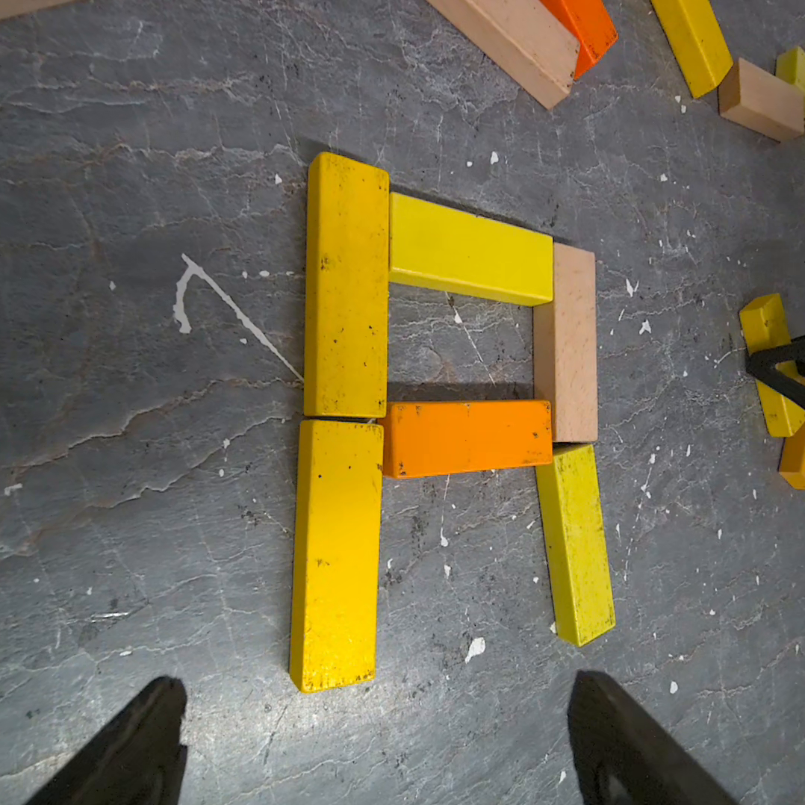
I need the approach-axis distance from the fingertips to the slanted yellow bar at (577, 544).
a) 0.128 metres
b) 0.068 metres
a
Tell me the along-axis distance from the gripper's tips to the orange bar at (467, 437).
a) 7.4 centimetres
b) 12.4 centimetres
b
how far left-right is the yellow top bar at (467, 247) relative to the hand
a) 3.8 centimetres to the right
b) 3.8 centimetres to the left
a
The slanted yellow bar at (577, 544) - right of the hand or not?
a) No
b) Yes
b
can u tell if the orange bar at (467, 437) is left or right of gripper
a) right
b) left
a
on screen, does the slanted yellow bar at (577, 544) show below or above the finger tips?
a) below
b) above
b
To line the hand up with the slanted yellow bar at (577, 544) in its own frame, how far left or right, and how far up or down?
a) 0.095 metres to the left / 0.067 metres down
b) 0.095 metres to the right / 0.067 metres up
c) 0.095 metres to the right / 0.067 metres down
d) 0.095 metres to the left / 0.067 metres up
c
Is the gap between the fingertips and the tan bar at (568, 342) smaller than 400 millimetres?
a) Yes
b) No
a
